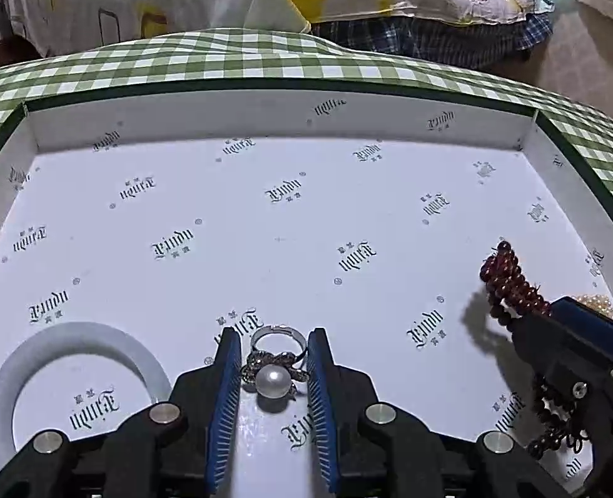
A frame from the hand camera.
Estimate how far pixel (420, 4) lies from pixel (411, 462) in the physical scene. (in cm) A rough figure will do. About 65 cm, straight-line.
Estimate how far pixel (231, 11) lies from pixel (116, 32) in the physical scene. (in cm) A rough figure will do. About 34 cm, straight-line.
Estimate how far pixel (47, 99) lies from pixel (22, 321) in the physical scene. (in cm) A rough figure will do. About 12 cm, straight-line.
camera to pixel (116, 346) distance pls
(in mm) The depth is 114 mm.
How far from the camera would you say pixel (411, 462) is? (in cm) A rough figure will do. Maybe 6 cm.
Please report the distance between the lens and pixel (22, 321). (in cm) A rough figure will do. Close to 12 cm.
